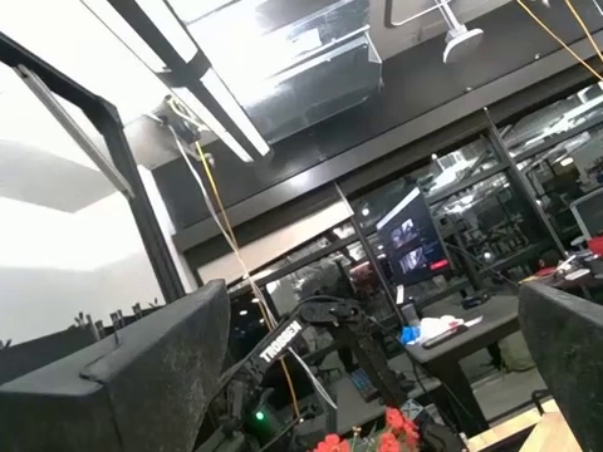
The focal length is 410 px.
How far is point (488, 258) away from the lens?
3.408 meters

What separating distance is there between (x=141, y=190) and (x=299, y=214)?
2717 millimetres

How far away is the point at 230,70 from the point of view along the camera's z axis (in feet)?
9.082

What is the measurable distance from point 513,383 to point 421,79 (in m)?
2.682

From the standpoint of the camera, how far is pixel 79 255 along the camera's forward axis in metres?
3.395

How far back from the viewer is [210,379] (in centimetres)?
9.6

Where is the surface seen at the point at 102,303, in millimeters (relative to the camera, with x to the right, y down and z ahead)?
(-1507, 589, 3254)

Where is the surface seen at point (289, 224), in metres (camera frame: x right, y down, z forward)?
(-0.096, -0.017, 3.654)

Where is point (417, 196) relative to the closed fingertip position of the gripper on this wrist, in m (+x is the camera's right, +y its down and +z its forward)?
(0.383, -0.122, 1.273)

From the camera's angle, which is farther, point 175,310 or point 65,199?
point 65,199

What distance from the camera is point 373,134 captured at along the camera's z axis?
11.589 ft

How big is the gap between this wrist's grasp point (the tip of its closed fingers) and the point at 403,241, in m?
1.577

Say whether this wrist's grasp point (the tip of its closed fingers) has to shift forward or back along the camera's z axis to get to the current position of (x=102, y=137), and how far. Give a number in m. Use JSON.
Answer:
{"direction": "forward", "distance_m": 0.889}

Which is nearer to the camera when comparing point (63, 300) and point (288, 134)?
point (63, 300)

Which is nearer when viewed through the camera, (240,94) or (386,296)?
(240,94)

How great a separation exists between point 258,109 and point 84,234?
1780 mm

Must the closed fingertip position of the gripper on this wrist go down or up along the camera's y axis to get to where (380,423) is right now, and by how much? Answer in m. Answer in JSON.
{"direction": "down", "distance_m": 0.595}

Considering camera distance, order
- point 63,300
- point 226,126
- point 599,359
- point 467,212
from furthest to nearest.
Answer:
point 467,212
point 63,300
point 226,126
point 599,359

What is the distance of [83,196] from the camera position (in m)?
3.645

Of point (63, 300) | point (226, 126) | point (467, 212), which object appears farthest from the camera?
point (467, 212)

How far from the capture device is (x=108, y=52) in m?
2.863

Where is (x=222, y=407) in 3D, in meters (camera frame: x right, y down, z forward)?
(-0.125, 0.293, 0.669)

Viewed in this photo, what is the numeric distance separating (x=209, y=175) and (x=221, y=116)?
5.180 feet

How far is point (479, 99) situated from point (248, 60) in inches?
77.83

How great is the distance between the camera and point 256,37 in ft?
8.293

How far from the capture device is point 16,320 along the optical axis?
268.2 centimetres

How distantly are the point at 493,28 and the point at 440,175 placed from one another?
1.365m
